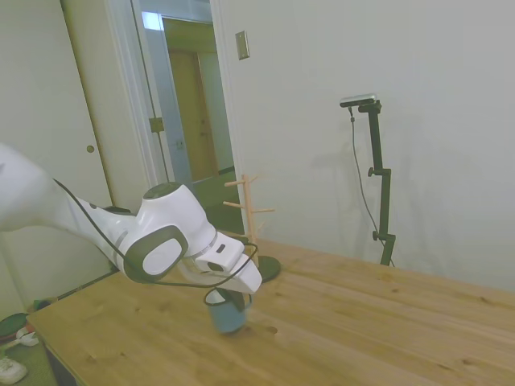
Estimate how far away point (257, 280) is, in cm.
61.2
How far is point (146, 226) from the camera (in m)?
0.52
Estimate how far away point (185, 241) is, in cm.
54.8
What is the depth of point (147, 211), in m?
0.53
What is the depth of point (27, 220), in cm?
41.7
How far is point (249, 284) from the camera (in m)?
0.59
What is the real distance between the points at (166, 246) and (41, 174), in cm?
20.4
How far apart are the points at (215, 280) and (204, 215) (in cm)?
15.3
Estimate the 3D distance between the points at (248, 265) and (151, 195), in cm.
21.8
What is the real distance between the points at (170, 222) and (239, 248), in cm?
13.7
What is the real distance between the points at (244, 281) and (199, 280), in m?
0.15
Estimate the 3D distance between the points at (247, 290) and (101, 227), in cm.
29.4
